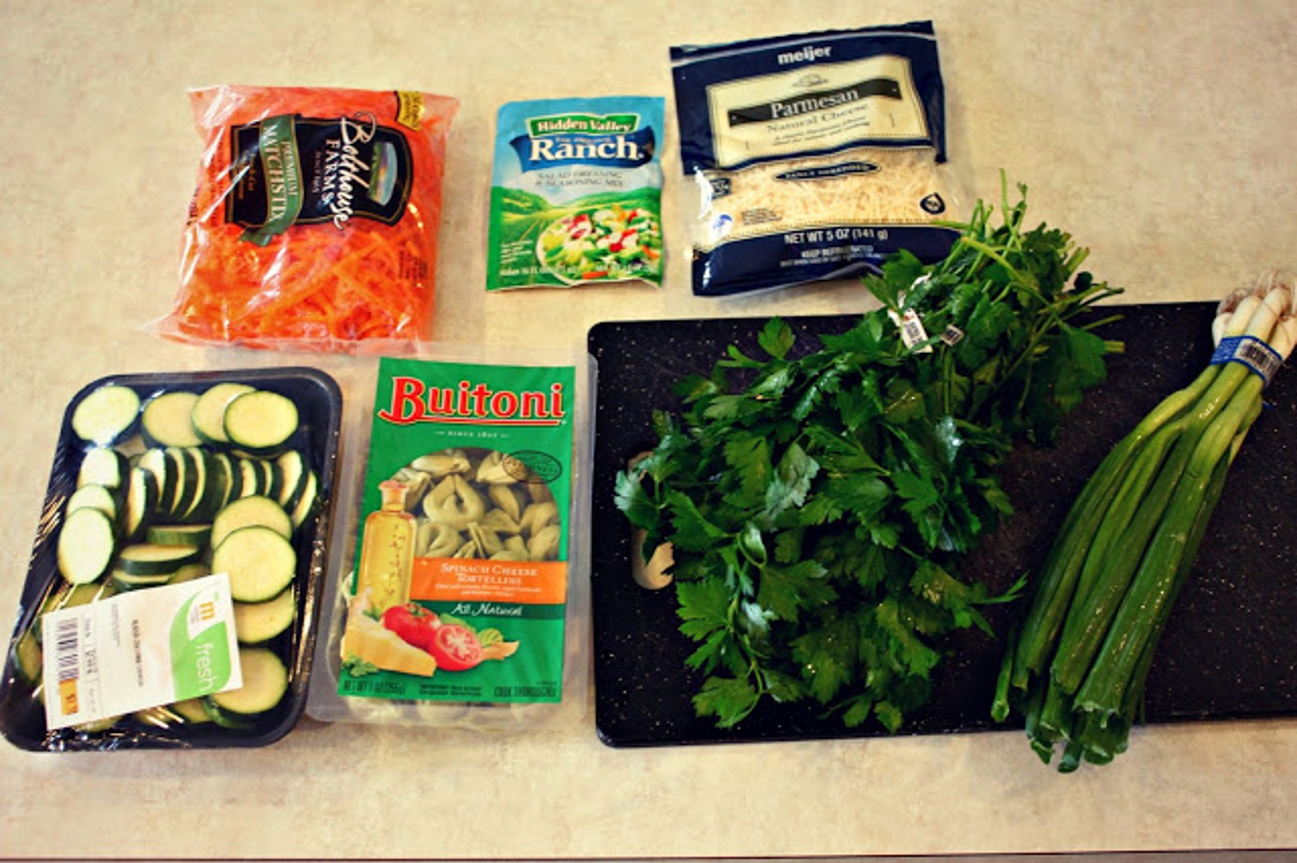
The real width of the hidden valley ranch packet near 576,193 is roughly 11.6 cm.
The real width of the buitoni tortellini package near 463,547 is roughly 13.3 cm.
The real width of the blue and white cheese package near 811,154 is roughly 16.1 cm.
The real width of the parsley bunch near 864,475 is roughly 19.0 cm.
